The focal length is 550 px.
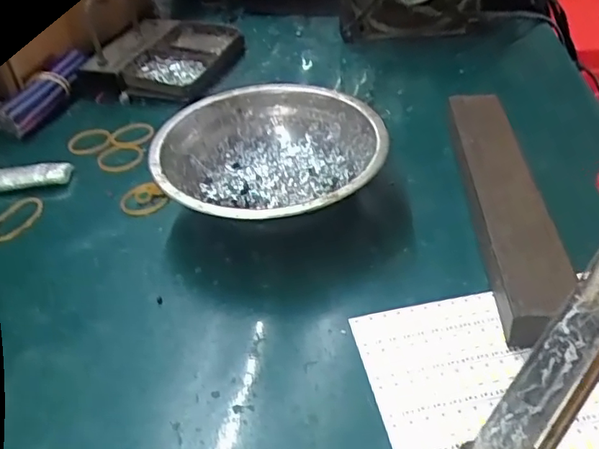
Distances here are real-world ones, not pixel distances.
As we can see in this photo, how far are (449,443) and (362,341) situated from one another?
5.6cm

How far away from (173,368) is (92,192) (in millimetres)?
158

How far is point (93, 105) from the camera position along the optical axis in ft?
1.441

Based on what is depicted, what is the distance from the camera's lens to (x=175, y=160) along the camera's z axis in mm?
316

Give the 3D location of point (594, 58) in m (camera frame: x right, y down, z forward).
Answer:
(0.550, -0.310, 1.036)

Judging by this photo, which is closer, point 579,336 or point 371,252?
point 579,336

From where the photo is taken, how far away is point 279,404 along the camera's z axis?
22.4 centimetres

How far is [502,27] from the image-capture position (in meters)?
0.481

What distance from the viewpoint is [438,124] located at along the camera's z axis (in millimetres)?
382

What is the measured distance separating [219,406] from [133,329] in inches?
2.49

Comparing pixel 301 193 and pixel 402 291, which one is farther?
pixel 301 193

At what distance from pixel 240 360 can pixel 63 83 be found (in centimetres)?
30.0

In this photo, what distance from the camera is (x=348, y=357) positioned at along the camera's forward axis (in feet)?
0.779

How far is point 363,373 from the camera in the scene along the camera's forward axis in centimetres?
23.0

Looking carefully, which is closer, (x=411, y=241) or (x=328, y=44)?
(x=411, y=241)

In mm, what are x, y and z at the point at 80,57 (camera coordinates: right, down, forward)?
(-179, -136, 454)

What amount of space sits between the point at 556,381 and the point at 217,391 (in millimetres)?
136

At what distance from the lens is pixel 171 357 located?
247 mm

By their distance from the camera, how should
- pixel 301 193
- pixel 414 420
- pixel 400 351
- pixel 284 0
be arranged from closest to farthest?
pixel 414 420 → pixel 400 351 → pixel 301 193 → pixel 284 0

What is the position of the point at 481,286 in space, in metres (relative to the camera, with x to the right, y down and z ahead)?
(0.087, 0.030, 0.265)

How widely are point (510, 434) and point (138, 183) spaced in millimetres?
267

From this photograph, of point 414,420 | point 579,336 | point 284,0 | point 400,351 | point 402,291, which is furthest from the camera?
point 284,0

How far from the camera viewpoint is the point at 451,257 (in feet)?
0.916
